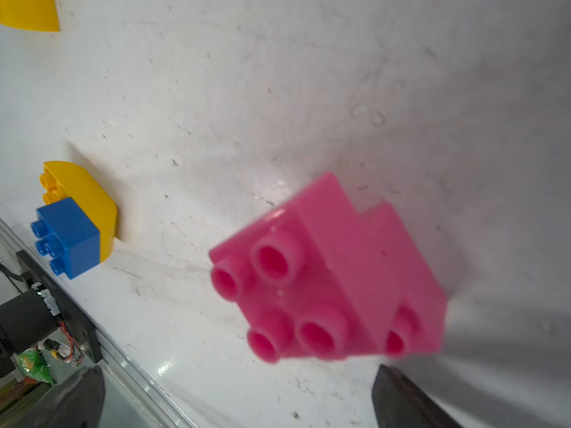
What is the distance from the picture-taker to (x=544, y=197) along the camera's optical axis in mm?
68

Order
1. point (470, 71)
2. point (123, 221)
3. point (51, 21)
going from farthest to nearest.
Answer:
point (123, 221)
point (51, 21)
point (470, 71)

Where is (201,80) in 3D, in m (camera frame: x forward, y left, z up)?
(0.096, 0.030, 0.043)

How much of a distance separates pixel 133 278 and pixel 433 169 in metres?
0.194

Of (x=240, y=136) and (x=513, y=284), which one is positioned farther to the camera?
(x=240, y=136)

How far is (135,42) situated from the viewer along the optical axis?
4.12 inches

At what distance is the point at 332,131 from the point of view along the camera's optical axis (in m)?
0.083

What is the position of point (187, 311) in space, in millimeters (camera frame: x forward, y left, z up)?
(166, 61, -56)

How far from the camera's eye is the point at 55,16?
0.124 m

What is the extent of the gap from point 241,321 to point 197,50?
0.113 m

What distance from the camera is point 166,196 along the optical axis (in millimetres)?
132

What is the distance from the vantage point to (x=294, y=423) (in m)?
0.152

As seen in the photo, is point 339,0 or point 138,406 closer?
point 339,0

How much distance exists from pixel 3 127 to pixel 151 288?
0.213 m

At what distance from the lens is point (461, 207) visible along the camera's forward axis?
0.076 m

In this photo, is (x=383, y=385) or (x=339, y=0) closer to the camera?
(x=339, y=0)

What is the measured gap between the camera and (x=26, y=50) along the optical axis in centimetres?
15.0

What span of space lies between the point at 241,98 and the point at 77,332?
371 mm

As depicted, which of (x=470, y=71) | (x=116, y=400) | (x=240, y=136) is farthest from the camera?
(x=116, y=400)

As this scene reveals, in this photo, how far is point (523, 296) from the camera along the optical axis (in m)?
0.077

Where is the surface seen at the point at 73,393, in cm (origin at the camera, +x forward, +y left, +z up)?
(7.0, 6.0, -4.7)

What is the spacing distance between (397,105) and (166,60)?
0.080 metres

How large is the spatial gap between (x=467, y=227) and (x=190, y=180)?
0.095 metres
